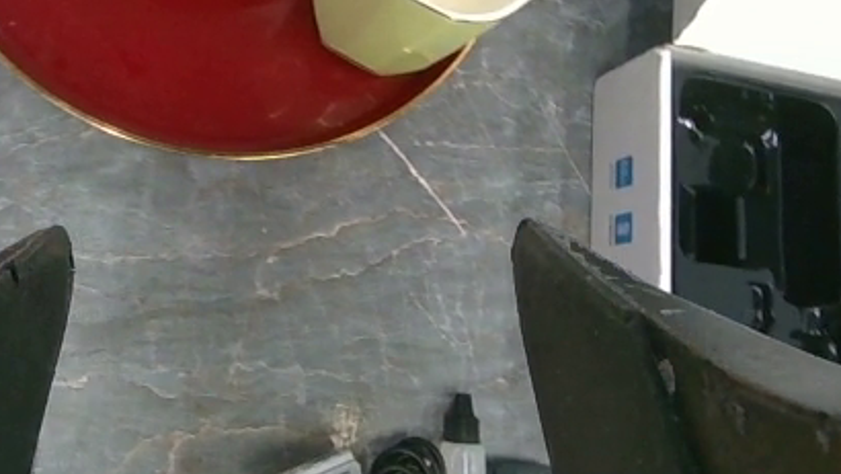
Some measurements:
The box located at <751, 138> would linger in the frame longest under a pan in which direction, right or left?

right

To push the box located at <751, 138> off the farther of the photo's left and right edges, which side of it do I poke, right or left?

right

